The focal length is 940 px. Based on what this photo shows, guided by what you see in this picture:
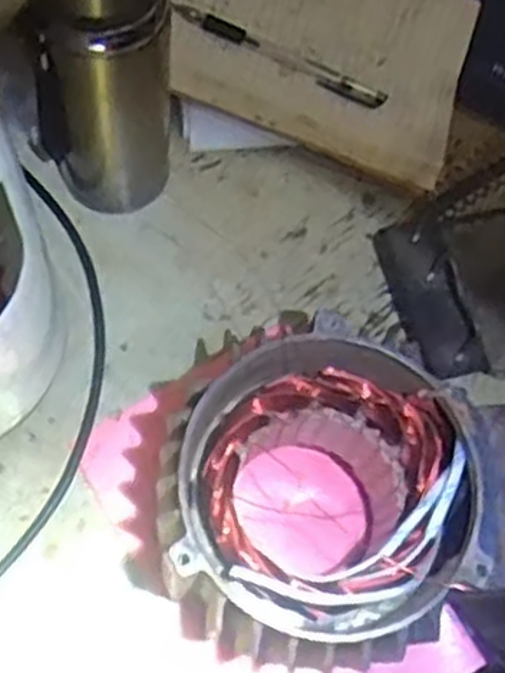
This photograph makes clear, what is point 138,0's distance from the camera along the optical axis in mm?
474

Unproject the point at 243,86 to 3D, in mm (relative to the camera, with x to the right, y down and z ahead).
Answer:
(-6, -170, 631)

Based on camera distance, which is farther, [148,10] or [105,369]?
[105,369]

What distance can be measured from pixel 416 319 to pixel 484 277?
5.3 cm

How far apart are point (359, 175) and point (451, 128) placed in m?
0.079

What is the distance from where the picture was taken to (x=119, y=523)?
1.874 feet

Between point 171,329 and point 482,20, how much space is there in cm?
34.0

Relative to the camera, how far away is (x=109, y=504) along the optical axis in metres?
0.574

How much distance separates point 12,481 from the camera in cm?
57.4

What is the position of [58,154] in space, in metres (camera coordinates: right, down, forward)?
(-0.124, -0.116, 0.588)

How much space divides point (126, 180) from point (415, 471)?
10.87 inches

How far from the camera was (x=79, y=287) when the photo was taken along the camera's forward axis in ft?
2.031

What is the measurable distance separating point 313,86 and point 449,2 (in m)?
0.137

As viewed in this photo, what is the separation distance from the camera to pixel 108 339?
2.000 ft

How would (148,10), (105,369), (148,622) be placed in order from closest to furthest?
(148,10) → (148,622) → (105,369)

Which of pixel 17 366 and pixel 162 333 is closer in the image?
pixel 17 366

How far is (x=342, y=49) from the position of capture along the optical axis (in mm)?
657

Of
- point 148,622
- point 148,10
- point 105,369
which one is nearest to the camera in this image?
point 148,10

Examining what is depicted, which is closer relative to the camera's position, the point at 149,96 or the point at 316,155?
the point at 149,96

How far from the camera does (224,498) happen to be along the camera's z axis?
0.452 meters

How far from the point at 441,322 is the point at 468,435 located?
0.183 meters

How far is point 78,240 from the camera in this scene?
2.068 ft

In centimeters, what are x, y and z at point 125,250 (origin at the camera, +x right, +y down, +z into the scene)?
(-8.6, -5.9, 63.0)
